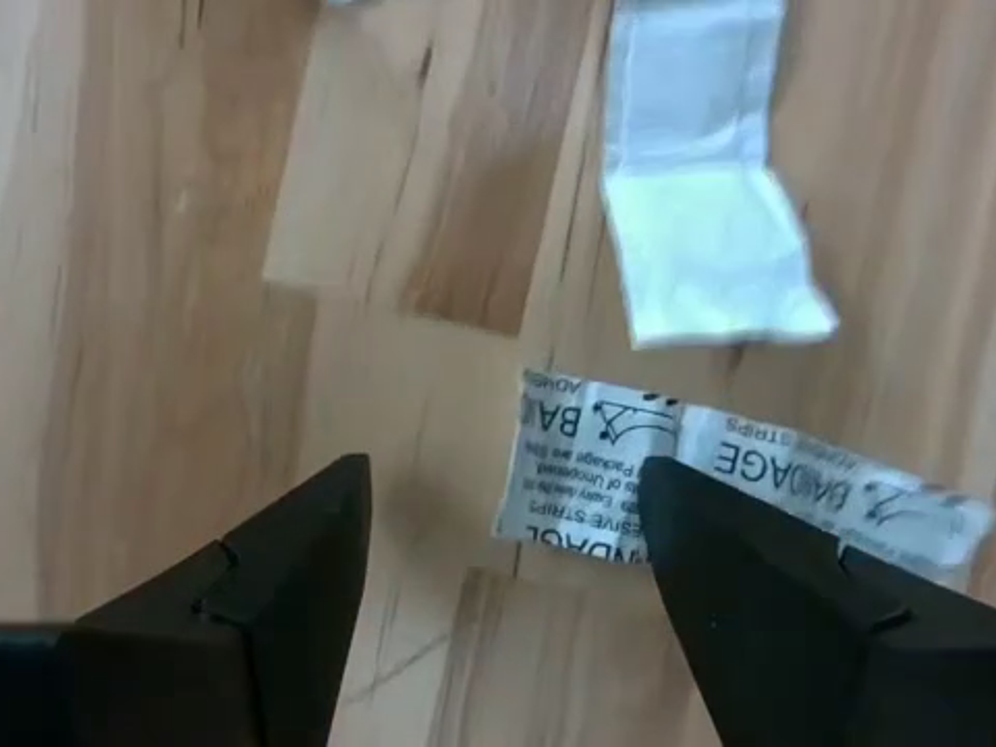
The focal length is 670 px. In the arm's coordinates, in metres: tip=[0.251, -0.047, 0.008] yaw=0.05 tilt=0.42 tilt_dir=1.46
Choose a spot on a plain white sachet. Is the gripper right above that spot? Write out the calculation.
Plain white sachet: pixel (702, 229)
Going straight down, the gripper lands at: (504, 495)
Offset right in the image ≈ 0.031 m
Offset up in the image ≈ 0.042 m
Image right, in the arm's axes = (cos(yaw), sin(yaw)) = (cos(0.05), sin(0.05)) = (0.999, 0.050)
Image up, in the arm's axes = (-sin(yaw), cos(yaw)) = (-0.050, 0.999)
Move = offset right · image right + offset up · image up = 0.031 · (0.999, 0.050) + 0.042 · (-0.050, 0.999) = (0.029, 0.044) m
New position = tip + move = (0.251, -0.047) + (0.029, 0.044) = (0.280, -0.003) m
Distance to move = √(0.029² + 0.044²) = 0.053 m
Lined up (within 0.02 m)? 0.053 ≥ 0.02, so no
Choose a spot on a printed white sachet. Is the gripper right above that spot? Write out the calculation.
Printed white sachet: pixel (604, 461)
Going straight down, the gripper lands at: (504, 495)
Offset right in the image ≈ 0.016 m
Offset up in the image ≈ 0.005 m
Image right, in the arm's axes = (cos(yaw), sin(yaw)) = (cos(0.05), sin(0.05)) = (0.999, 0.050)
Image up, in the arm's axes = (-sin(yaw), cos(yaw)) = (-0.050, 0.999)
Move = offset right · image right + offset up · image up = 0.016 · (0.999, 0.050) + 0.005 · (-0.050, 0.999) = (0.016, 0.006) m
New position = tip + move = (0.251, -0.047) + (0.016, 0.006) = (0.267, -0.041) m
Distance to move = √(0.016² + 0.006²) = 0.017 m
Lined up (within 0.02 m)? 0.017 < 0.02, so yes
